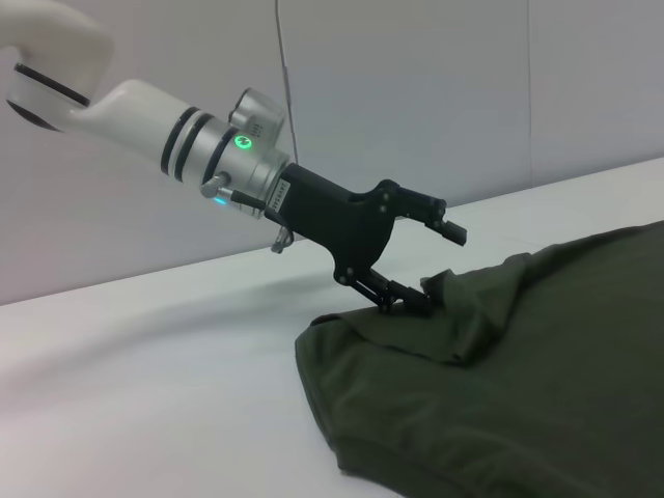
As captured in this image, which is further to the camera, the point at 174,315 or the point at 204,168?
the point at 174,315

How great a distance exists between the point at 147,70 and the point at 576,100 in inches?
25.48

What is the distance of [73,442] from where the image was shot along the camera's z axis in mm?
417

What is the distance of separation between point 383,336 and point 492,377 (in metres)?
0.105

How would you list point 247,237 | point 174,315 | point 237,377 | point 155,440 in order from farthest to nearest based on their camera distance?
point 247,237 → point 174,315 → point 237,377 → point 155,440

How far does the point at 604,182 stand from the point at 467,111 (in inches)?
9.55

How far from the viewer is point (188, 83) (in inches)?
29.49

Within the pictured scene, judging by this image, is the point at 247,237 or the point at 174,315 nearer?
the point at 174,315

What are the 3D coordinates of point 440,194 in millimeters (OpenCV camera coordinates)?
(152, -83, 934)

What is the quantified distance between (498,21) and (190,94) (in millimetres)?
452

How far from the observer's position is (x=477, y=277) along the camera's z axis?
58.9 cm

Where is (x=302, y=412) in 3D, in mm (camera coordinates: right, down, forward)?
(-24, 108, 420)

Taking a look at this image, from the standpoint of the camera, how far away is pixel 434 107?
892 mm

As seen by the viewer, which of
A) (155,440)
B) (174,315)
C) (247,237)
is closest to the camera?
(155,440)

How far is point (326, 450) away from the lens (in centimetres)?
37.6

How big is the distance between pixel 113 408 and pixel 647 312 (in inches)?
16.06

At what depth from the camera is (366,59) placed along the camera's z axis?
32.79 inches

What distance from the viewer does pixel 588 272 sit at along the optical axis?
1.918 feet

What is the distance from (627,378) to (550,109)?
2.174ft

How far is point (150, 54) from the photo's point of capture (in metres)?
0.725

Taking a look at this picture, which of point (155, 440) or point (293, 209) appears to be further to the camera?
point (293, 209)

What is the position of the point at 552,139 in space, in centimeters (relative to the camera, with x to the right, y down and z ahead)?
(33.6, -17.4, 99.1)

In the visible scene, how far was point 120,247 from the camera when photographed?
75.8 cm
